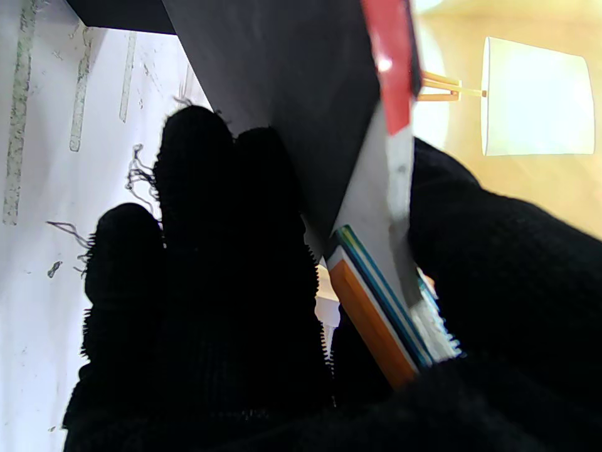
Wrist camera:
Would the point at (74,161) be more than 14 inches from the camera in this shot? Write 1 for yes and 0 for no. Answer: 0
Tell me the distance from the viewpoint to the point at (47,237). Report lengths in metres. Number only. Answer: 0.200
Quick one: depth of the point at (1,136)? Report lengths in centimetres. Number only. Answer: 16.0
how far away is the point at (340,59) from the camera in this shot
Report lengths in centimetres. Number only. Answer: 6.4
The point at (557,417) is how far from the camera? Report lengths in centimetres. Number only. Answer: 5.1
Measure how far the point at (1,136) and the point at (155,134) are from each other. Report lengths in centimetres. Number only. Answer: 15.2
